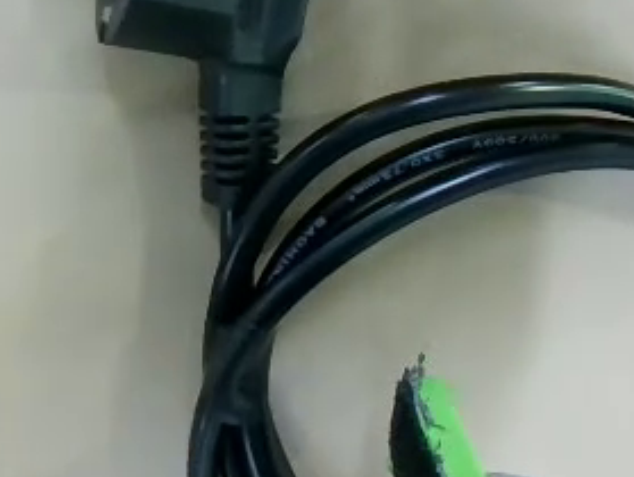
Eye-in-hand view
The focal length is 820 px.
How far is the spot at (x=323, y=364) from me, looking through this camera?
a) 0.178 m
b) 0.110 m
a)
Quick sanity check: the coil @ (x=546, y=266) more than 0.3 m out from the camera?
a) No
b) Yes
a)
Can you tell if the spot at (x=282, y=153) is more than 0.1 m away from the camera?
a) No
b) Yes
b)
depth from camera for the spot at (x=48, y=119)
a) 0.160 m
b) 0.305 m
a)
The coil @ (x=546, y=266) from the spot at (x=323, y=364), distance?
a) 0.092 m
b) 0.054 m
b)
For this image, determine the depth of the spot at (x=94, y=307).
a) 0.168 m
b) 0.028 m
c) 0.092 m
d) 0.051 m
a)
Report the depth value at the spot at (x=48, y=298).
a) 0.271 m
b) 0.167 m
b)
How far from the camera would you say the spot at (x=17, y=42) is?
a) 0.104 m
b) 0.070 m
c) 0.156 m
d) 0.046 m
c)
